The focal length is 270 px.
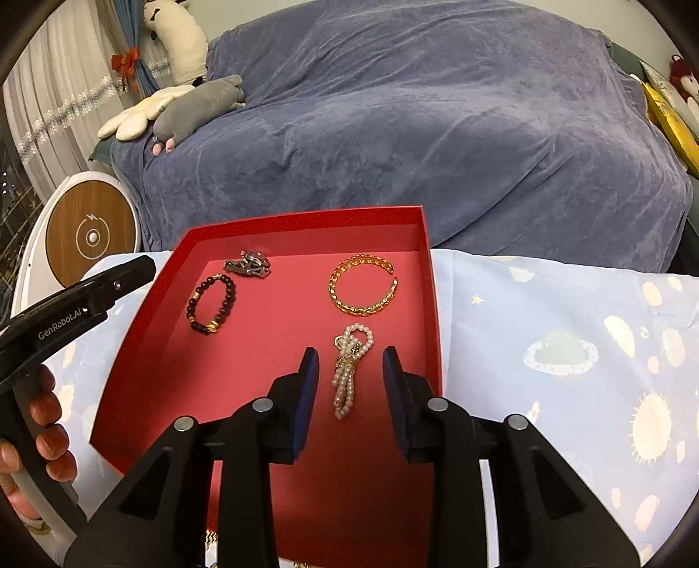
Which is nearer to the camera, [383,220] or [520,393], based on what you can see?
[520,393]

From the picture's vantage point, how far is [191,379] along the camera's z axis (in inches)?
7.39

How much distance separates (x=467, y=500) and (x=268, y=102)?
3.739 feet

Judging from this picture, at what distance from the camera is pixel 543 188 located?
1.646ft

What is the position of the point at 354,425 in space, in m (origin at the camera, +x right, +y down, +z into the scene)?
(0.003, 0.089, 0.153)

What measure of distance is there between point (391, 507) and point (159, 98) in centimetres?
139.5

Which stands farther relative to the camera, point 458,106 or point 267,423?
point 458,106

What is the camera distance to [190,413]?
168 millimetres

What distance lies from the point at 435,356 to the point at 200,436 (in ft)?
0.37

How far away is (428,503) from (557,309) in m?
0.17

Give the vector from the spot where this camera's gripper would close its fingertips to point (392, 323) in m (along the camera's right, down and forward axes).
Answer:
(0.031, -0.007, 0.067)

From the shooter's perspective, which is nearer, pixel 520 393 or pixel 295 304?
pixel 520 393

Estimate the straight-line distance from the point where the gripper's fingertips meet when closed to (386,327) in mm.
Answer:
71

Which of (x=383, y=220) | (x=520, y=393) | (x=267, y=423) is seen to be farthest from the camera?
(x=383, y=220)

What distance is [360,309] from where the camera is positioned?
0.665 feet

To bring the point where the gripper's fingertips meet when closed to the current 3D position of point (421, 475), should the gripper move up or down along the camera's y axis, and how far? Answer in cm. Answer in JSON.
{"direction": "down", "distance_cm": 7.5}

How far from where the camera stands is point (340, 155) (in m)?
0.61

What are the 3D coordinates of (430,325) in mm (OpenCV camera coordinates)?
(50, 26, 161)

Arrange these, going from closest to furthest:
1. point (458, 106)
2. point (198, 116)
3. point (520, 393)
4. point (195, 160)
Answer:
1. point (520, 393)
2. point (458, 106)
3. point (195, 160)
4. point (198, 116)

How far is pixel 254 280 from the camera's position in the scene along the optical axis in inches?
9.78

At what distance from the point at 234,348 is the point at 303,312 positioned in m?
0.07

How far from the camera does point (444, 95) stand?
0.57 meters

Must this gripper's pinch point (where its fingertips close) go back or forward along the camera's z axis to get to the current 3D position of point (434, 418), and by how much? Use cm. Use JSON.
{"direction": "back", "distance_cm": 5.9}

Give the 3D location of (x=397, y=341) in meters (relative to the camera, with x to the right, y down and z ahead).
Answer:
(0.034, 0.040, 0.186)

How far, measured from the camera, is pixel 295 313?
0.22m

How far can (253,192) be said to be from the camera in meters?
0.73

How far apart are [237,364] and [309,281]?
95 mm
